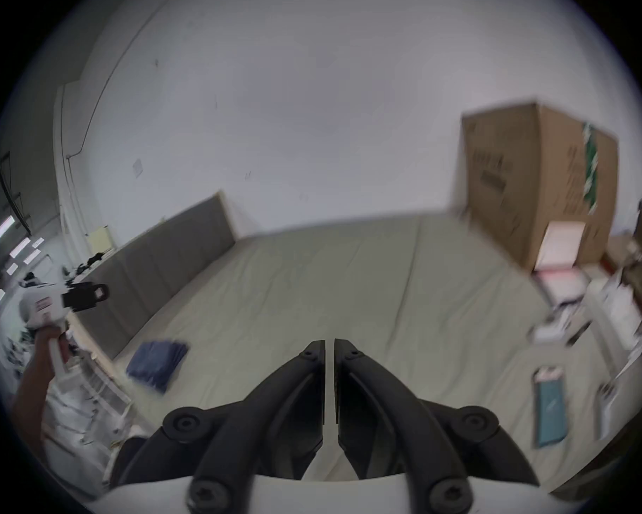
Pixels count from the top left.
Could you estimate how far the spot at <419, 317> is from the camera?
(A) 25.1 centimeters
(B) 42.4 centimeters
B
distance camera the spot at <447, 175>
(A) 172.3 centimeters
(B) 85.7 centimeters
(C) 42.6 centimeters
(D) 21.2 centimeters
B
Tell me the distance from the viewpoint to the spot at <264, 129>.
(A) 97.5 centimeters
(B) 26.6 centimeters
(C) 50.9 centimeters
A
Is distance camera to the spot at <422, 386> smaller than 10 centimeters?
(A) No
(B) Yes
A
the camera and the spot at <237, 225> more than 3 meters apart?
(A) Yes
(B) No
B
